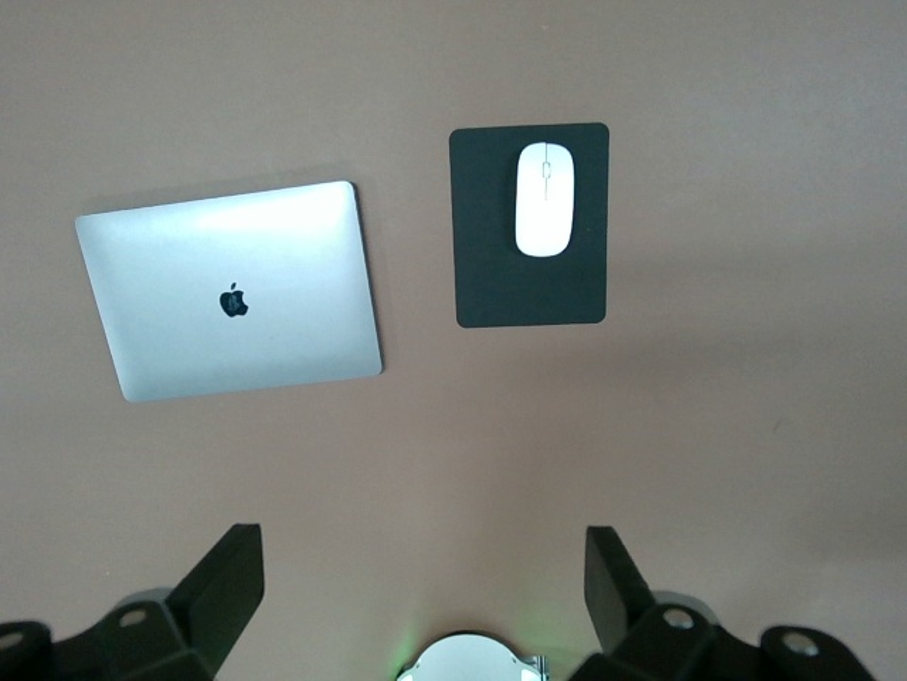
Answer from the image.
Prompt: Not the length, the width: how wide is the white mouse? (Unit: mm) Number only.
Response: 58

Prompt: Determine the length of the white mouse. (Unit: mm) Number only.
Response: 113

Prompt: Give me the range from the camera to the white mouse. (Unit: mm) Number only.
Response: 550

